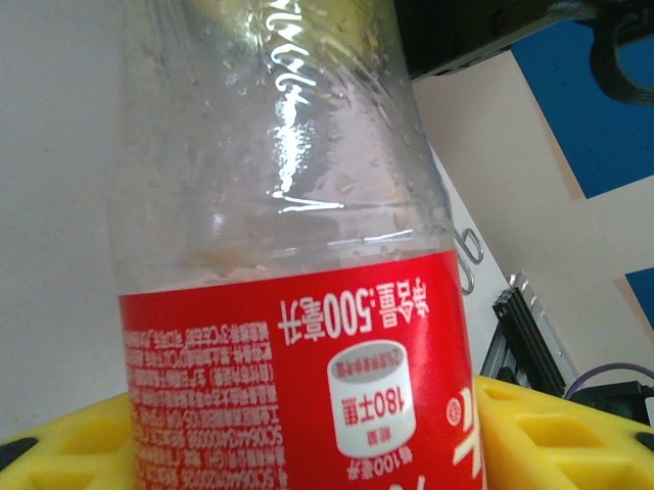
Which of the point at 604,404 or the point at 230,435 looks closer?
the point at 230,435

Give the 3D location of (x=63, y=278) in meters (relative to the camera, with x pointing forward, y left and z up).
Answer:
(0.192, 0.127, -0.016)

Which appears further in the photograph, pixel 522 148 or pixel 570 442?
pixel 522 148

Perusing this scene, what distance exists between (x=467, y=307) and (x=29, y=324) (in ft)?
1.35

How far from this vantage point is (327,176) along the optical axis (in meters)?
0.06

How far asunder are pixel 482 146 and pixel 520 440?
583 mm

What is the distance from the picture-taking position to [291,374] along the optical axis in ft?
0.15

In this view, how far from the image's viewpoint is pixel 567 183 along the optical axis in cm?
54.9

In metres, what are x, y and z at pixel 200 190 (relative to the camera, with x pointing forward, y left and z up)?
(0.055, 0.017, 0.007)

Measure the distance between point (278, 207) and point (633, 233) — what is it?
63.8 centimetres

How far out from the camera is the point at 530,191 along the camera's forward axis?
0.58 metres

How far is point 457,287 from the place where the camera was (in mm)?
61

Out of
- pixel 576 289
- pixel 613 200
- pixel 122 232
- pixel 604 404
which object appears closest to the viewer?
pixel 122 232

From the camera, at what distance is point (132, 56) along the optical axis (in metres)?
0.26

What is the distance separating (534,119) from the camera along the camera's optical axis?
53.6 centimetres

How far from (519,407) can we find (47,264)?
205mm

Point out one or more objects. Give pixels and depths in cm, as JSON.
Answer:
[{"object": "red label", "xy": [296, 357], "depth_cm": 4.7}]

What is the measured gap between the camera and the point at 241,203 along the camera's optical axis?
0.172ft
